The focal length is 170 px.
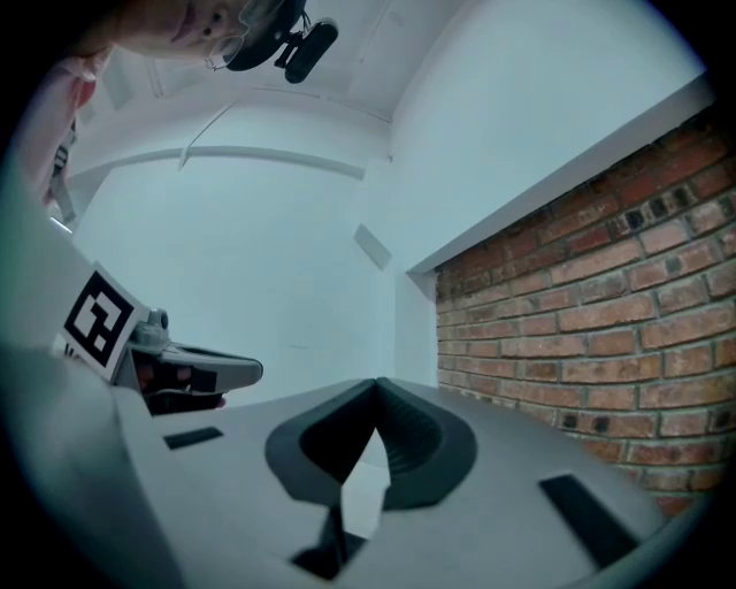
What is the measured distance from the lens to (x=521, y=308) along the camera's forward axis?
0.400 metres

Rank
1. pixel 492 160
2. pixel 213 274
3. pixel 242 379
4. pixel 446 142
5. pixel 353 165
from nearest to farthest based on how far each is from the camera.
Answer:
1. pixel 242 379
2. pixel 492 160
3. pixel 446 142
4. pixel 213 274
5. pixel 353 165

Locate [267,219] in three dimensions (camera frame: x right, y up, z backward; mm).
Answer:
(-534, 355, -759)

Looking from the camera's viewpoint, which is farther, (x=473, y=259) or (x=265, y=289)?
(x=265, y=289)

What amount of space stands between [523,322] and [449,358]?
1.090 feet

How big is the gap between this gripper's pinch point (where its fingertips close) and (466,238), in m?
0.537

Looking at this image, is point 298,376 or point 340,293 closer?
point 298,376

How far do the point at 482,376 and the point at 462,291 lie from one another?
0.316 m

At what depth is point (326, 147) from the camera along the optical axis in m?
0.941

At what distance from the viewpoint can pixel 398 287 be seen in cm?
75.2

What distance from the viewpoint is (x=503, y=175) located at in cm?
33.0

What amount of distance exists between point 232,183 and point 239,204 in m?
0.175

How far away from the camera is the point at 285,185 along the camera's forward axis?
838 mm

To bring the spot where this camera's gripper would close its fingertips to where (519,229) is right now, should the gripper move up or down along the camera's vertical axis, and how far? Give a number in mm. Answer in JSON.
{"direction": "up", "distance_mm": 236}

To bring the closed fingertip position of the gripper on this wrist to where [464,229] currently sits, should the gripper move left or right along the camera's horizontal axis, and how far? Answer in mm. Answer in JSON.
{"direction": "right", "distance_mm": 275}

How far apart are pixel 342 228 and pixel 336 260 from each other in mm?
197

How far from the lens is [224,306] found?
0.601m

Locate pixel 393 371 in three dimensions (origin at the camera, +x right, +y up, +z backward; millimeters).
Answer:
(82, -325, -650)

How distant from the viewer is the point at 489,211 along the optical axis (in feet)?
1.242

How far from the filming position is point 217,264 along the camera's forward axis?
0.625 metres

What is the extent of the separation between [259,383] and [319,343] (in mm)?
303

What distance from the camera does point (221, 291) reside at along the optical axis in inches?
23.95

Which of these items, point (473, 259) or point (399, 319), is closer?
point (473, 259)

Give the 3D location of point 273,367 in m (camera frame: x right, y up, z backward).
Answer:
(-0.409, -0.320, -0.616)

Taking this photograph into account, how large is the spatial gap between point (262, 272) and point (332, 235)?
391 mm

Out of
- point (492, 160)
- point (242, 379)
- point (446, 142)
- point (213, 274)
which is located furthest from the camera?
point (213, 274)

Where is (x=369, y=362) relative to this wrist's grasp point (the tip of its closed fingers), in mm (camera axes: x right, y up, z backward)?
(-9, -288, -659)
